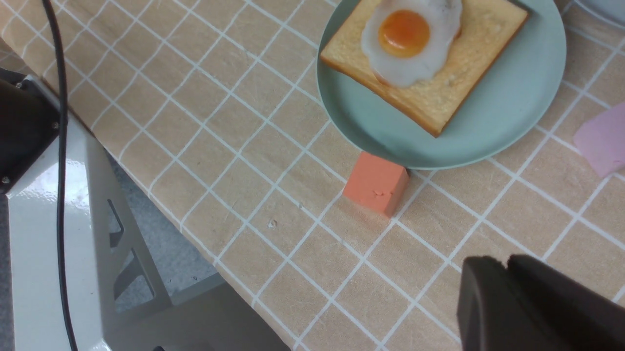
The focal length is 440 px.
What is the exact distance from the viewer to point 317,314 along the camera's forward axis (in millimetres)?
341

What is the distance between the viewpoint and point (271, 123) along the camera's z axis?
39.0 cm

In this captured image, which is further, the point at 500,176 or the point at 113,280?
the point at 113,280

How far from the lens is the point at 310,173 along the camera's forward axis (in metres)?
0.37

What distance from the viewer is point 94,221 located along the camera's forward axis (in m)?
0.45

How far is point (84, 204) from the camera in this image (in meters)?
0.44

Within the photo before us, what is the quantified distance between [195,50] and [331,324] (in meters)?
0.28

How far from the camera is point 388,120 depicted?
36.0 cm

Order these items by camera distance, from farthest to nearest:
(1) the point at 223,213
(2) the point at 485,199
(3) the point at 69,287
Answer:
(3) the point at 69,287, (1) the point at 223,213, (2) the point at 485,199

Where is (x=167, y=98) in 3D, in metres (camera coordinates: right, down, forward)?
(-0.148, -0.082, 0.426)

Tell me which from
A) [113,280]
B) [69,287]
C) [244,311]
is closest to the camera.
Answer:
[69,287]

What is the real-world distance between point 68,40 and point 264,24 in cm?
22.9

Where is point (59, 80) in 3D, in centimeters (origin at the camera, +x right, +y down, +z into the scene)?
(-25.4, -9.9, 43.0)

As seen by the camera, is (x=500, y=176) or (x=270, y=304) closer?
(x=500, y=176)

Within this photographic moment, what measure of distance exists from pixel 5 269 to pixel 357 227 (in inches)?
40.99

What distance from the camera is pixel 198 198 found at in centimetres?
39.2

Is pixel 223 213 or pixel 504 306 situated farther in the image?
pixel 223 213

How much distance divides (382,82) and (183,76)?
20.0cm

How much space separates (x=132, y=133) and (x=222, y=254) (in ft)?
0.51

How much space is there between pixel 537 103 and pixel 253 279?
0.26 meters

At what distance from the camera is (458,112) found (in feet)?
1.14

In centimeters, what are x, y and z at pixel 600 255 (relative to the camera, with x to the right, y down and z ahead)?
(18.7, 4.9, 30.0)

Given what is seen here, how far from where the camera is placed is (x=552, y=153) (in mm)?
323
